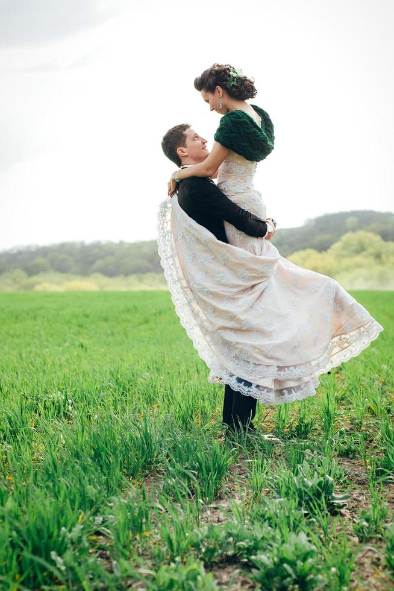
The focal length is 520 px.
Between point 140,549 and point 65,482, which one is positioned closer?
point 140,549

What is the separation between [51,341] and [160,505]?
576 cm

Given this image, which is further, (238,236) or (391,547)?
(238,236)

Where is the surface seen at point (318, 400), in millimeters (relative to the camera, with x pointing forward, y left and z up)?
(4375, -1019, -878)

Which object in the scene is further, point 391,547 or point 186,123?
point 186,123

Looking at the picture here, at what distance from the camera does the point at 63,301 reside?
1389 centimetres

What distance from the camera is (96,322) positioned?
32.0 ft

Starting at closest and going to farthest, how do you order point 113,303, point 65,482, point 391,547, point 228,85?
point 391,547, point 65,482, point 228,85, point 113,303

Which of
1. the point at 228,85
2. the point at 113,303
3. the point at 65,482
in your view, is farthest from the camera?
the point at 113,303

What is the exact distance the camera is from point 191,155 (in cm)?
337

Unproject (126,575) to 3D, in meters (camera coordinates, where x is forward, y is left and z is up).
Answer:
(1.97, 0.27, -1.05)

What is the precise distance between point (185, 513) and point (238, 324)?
4.01 feet

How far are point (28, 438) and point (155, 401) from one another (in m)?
1.21

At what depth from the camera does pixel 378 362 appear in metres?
5.71

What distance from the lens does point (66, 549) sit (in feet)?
6.83

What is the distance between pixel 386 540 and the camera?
2.21 metres

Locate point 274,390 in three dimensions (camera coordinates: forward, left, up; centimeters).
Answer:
(324, -48, -59)

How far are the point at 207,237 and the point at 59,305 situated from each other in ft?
33.5

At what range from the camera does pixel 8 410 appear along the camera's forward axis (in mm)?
3867

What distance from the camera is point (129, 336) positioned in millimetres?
8023

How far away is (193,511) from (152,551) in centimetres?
36

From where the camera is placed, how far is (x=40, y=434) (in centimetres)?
349

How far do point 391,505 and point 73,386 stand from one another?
2743 mm
